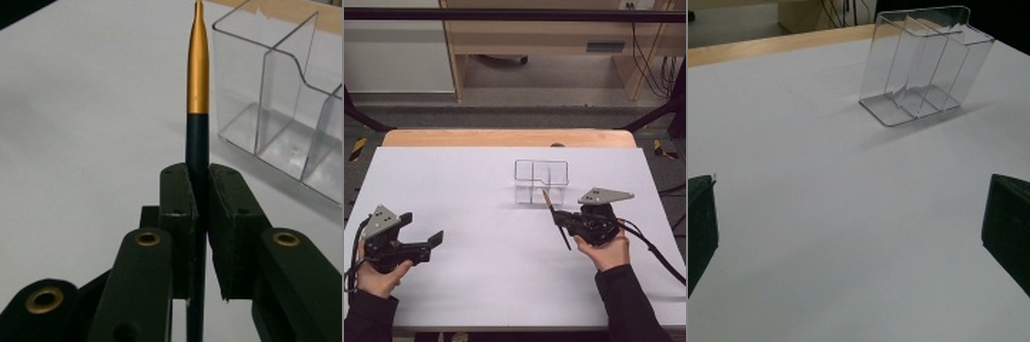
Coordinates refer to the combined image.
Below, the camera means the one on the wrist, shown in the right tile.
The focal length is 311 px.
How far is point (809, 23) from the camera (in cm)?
176.7
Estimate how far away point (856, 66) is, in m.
0.44
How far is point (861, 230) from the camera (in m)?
0.24
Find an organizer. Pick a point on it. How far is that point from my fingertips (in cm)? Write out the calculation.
Where the fingertips would meet: at (844, 191), depth ≈ 11.4 cm
Organizer: at (922, 64), depth ≈ 29.4 cm
Forward = object depth − fingertip depth = 29.4 − 11.4 = 18.0 cm
Right of the fingertips ≈ 9.0 cm
Down from the fingertips ≈ -10.9 cm
Straight-line distance = √(forward² + right² + down²) = √(18.0² + 9.0² + (-10.9)²) = 22.9 cm
